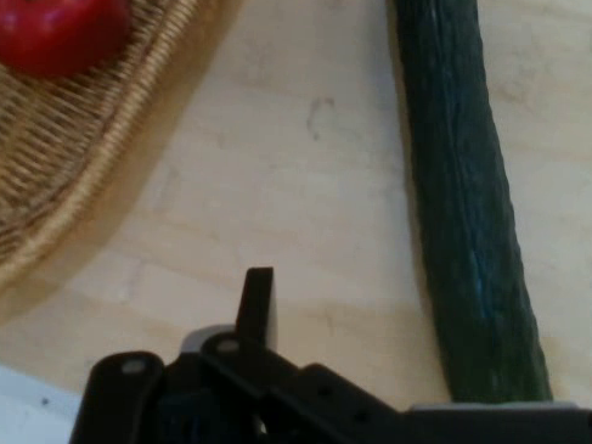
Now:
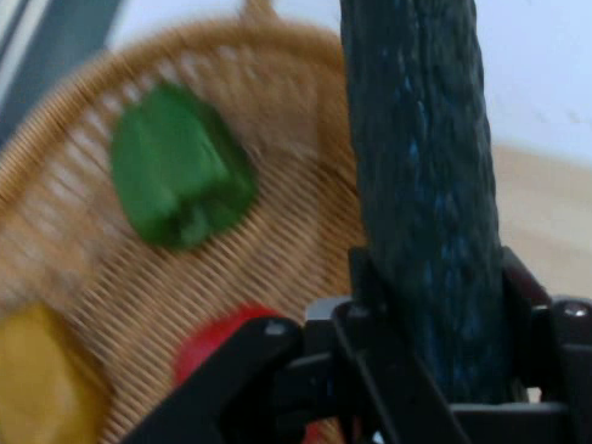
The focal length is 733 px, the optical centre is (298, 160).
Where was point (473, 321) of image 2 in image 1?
moved
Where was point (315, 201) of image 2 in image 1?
out of view
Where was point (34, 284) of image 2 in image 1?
out of view
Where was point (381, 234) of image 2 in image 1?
moved
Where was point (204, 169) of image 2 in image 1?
out of view
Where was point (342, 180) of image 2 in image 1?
out of view
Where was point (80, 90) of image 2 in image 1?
out of view
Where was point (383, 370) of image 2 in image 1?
on the gripper
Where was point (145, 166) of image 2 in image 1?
out of view
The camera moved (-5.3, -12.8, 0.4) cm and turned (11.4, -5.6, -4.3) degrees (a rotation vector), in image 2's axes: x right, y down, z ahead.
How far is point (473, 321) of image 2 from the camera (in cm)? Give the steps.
Match in image 1: it moved, so can't triangulate
Estimated depth ≈ 14.5 cm
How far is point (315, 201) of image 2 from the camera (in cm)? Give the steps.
Match in image 1: out of view, so can't triangulate
Estimated depth ≈ 42.6 cm
